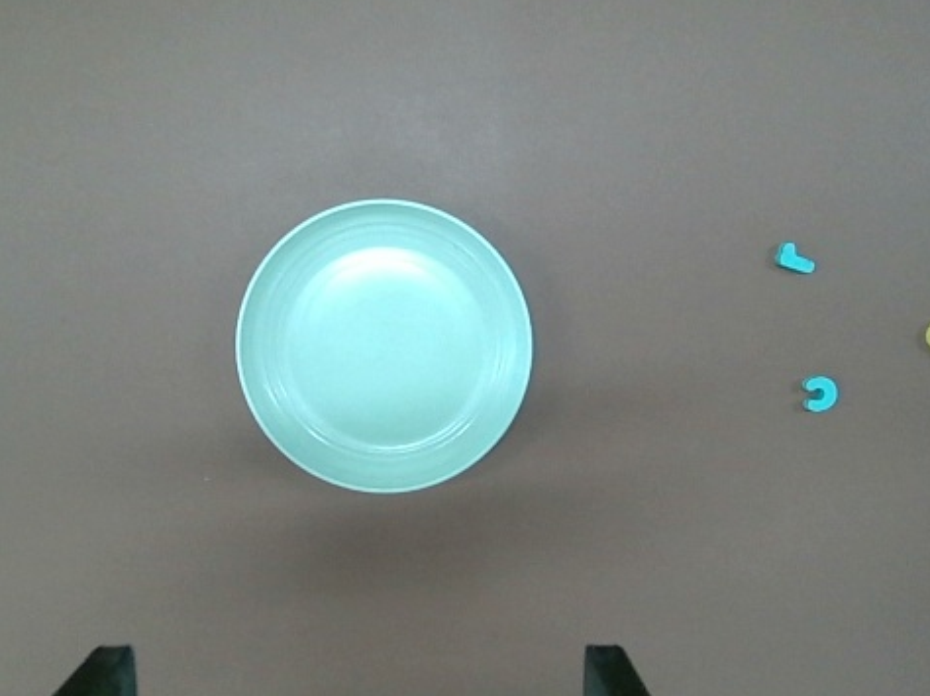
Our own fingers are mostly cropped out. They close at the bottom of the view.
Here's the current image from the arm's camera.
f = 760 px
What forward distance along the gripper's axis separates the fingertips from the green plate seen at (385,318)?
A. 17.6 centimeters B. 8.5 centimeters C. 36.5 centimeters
C
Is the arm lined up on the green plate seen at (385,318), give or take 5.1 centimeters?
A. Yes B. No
B
